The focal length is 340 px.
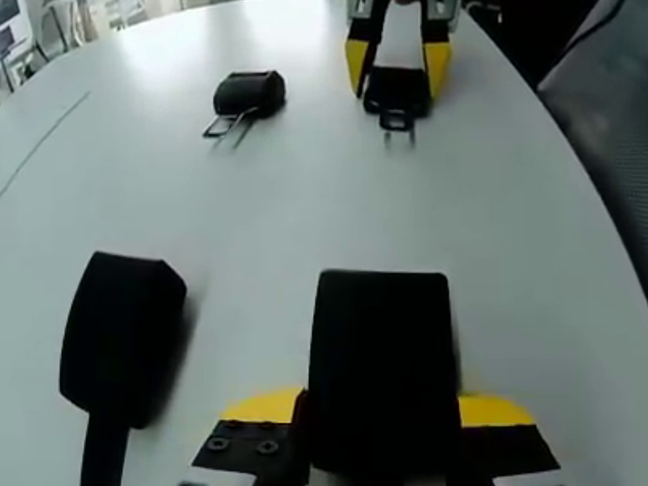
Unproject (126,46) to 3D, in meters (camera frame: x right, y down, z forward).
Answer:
(-0.383, -0.354, 0.482)

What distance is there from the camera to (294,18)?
43.1 cm

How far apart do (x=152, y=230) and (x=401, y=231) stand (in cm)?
14.3

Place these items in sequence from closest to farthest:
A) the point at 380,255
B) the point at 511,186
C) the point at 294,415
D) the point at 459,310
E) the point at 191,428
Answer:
1. the point at 294,415
2. the point at 191,428
3. the point at 459,310
4. the point at 380,255
5. the point at 511,186

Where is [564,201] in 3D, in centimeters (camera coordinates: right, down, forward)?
(15.0, -2.5, 17.5)

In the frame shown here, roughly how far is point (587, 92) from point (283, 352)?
0.999 ft

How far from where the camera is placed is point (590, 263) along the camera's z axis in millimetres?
145

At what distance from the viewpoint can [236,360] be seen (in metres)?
0.14

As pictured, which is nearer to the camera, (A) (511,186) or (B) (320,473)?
(B) (320,473)

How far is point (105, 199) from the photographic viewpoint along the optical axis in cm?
20.8

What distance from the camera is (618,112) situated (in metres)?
0.17

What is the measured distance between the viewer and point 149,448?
11.2 cm

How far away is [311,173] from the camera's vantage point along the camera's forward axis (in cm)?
20.3

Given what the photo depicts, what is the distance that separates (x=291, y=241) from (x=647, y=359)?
197 mm

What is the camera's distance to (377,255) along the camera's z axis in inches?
6.41

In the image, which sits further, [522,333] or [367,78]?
[367,78]

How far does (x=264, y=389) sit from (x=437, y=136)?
0.19 m

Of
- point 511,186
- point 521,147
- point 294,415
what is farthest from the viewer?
point 521,147

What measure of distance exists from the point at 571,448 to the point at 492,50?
0.41 m

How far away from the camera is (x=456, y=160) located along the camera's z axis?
0.663 feet

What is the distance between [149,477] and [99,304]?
0.07m

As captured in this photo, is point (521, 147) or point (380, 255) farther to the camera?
point (521, 147)

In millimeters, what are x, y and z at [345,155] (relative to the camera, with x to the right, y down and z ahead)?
(13, -55, 212)
